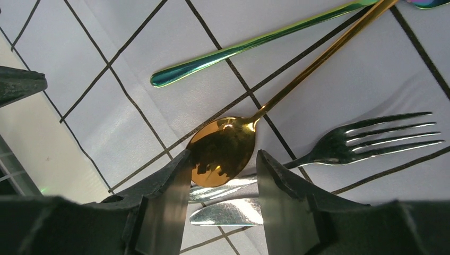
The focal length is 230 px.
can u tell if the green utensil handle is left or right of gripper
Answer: left
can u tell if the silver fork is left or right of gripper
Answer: right
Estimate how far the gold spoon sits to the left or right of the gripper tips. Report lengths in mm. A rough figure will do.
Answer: 2 mm left.
